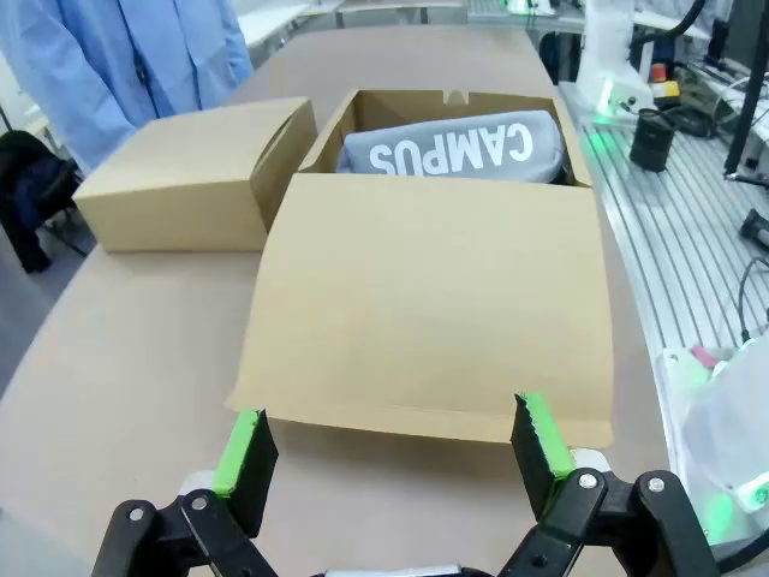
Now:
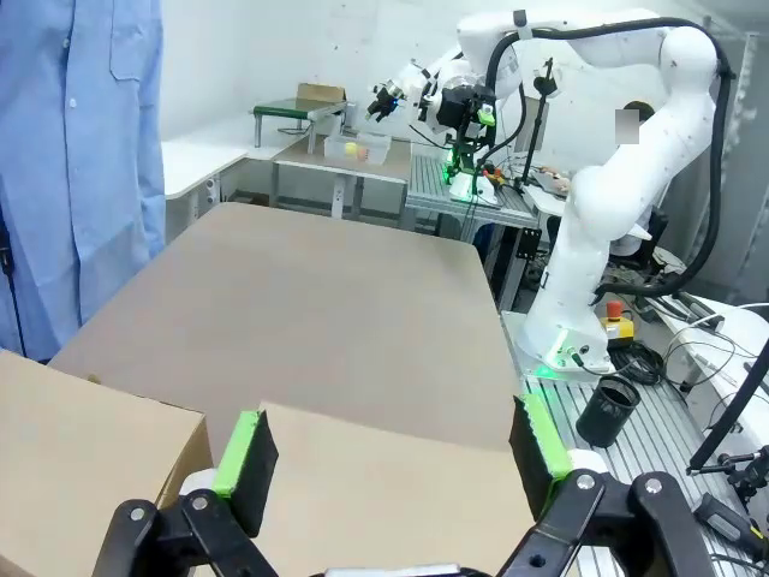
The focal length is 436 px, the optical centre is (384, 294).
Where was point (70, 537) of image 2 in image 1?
[215, 151]
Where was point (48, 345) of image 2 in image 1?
hidden
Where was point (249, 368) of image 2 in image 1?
[334, 109]
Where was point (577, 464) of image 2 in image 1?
on the gripper
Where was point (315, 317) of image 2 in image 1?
[382, 83]
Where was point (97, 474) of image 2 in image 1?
[235, 126]
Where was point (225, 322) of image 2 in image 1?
[315, 92]
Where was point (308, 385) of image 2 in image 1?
hidden
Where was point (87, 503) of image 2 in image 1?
[228, 137]
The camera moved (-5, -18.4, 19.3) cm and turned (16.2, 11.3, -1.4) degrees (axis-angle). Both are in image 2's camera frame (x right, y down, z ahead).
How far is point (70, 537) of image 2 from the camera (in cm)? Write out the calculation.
In image 1: (215, 151)
Lens distortion: too large to triangulate
Estimated depth ~ 18.5 cm
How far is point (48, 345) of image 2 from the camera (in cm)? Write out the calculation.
In image 1: hidden, so can't triangulate
Estimated depth ~ 49.0 cm
